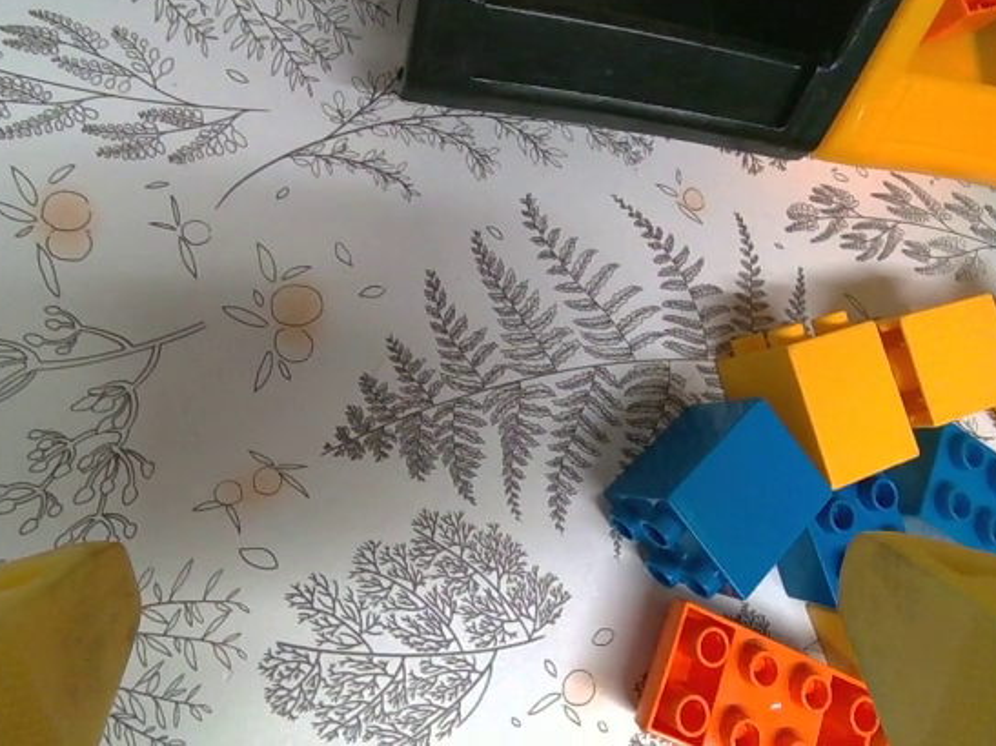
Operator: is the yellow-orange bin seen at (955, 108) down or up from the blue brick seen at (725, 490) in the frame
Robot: up
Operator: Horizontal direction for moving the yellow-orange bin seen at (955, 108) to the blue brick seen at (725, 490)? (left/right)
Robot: left
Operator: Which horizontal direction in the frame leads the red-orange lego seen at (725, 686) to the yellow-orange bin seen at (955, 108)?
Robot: right
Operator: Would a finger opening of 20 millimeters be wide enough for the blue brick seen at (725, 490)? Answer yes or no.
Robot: no
